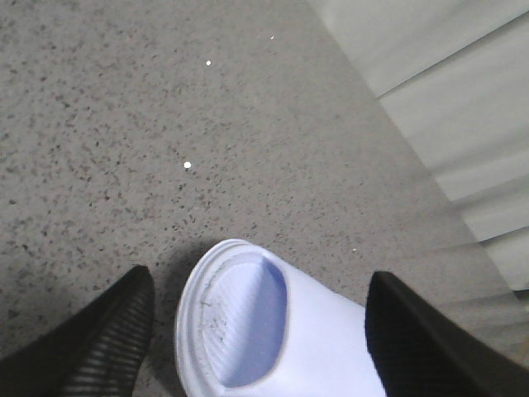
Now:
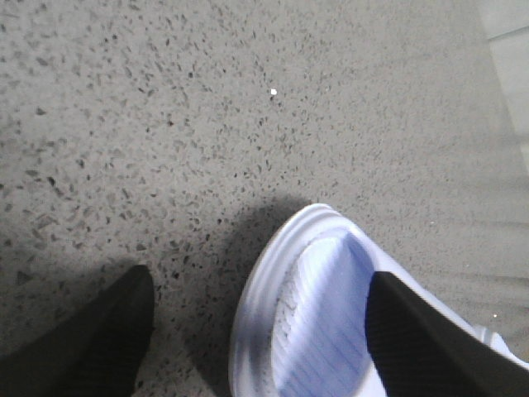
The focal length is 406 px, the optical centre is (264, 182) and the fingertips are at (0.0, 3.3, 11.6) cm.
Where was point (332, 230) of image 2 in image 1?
[246, 255]
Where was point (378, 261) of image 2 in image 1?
[294, 279]
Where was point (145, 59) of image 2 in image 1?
[82, 157]
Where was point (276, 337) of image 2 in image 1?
[210, 337]
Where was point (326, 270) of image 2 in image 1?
[250, 289]
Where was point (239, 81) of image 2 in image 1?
[157, 161]
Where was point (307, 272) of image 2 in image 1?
[232, 290]
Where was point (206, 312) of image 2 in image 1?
[156, 333]
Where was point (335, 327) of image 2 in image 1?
[268, 334]
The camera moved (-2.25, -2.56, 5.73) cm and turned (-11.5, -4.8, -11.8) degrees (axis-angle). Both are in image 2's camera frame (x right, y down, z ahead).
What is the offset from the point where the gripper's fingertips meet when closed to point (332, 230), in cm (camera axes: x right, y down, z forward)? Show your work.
Match in image 1: (246, 255)
Lens distortion: small
Corrected for the turn = (246, 255) rotated by (11.5, 4.8, 11.8) degrees = (274, 172)
Parallax in x = 274 − 332 = -58 px
Pixels from centre = 274 − 264 = 10 px
Depth = (focal length × move right − pixels from centre × move ahead) ÷ parallax = (406 × (-2.25) − 10 × 5.73) ÷ (-58) = (-913.5 − 57.3) ÷ (-58) = -970.8 ÷ (-58) = 16.7 cm
Right of the camera = (x − centre x) × depth ÷ focal length = (332 − 264) × 16.7 ÷ 406 = 2.8 cm
Down from the camera = (y − centre y) × depth ÷ focal length = (230 − 182) × 16.7 ÷ 406 = 2.0 cm
Offset = (right, down, depth) − fingertips = (2.8, 2.0, 16.7) − (0.0, 3.3, 11.6) = (2.8, -1.3, 5.1) cm
Is that point where the fingertips would close? no
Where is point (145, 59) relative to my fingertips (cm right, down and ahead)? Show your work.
Match in image 1: (82, 157)
Lens distortion: small
Corrected for the turn = (82, 157) rotated by (11.5, 4.8, 11.8) degrees = (132, 42)
Parallax in y = 42 − 59 = -17 px
Pixels from centre = 42 − 182 = -140 px
Depth = (focal length × move down − pixels from centre × move ahead) ÷ parallax = (406 × (-2.56) − (-140) × 5.73) ÷ (-17) = (-1039.36 − (-802.2)) ÷ (-17) = -237.16 ÷ (-17) = 14.0 cm
Right of the camera = (x − centre x) × depth ÷ focal length = (145 − 264) × 14.0 ÷ 406 = -4.1 cm
Down from the camera = (y − centre y) × depth ÷ focal length = (59 − 182) × 14.0 ÷ 406 = -4.2 cm
Offset = (right, down, depth) − fingertips = (-4.1, -4.2, 14.0) − (0.0, 3.3, 11.6) = (-4.1, -7.5, 2.4) cm
Is that point where the fingertips would close? no
